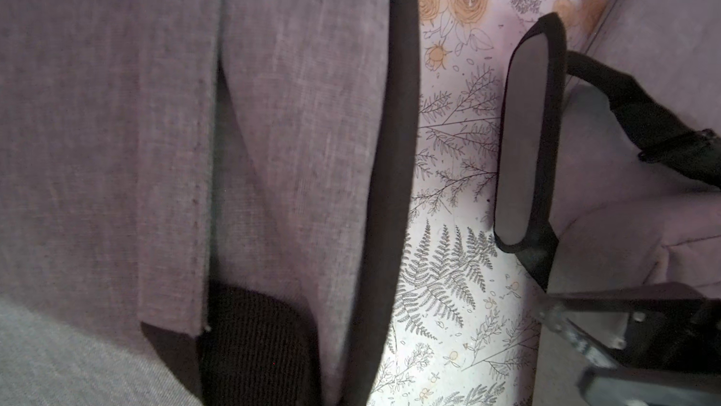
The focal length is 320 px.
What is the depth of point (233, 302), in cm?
8.6
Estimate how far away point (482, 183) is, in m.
0.281
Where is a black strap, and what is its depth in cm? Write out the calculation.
Location: (708, 158)
Edge pixels: (646, 162), (675, 116)
Size in the image = sqrt((675 - 646)^2 + (162 - 116)^2) = 54 px
Real size ≈ 4.2 cm
Depth = focal length * real size / size in the image = 320 * 4.2 / 54 = 24.9 cm
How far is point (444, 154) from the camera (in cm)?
26.7
